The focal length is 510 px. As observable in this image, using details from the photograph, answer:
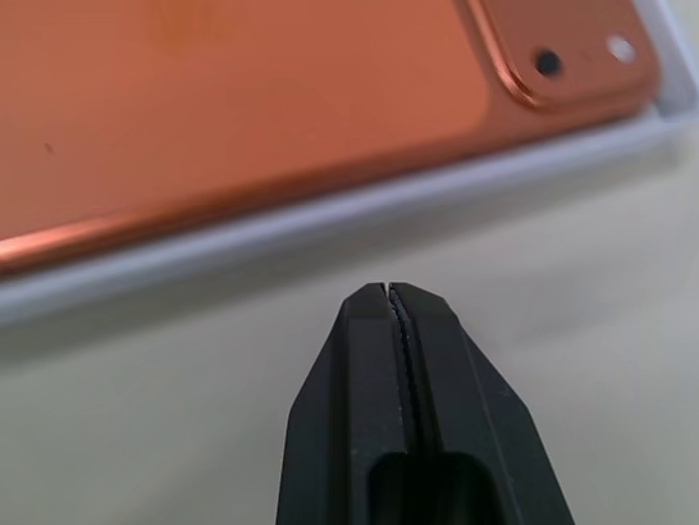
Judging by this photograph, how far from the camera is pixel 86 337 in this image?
0.11 m

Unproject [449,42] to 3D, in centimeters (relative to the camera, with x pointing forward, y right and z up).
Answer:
(12.2, 2.4, 5.3)

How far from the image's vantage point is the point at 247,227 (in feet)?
0.37

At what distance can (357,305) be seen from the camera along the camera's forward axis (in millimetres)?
80

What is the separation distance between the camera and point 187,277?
0.366 ft

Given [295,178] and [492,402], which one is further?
[295,178]

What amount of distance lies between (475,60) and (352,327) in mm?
81

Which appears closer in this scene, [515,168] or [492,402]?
[492,402]

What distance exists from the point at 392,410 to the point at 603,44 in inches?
4.68

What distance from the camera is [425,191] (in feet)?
0.40

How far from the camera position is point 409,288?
8.8cm

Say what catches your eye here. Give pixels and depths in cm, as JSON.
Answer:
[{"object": "white box", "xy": [324, 222], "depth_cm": 11.5}]

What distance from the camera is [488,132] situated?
0.400ft

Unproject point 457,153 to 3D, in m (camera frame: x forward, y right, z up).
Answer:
(0.122, 0.026, 0.026)

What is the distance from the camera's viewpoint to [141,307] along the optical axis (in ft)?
0.36

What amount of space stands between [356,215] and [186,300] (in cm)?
4.3
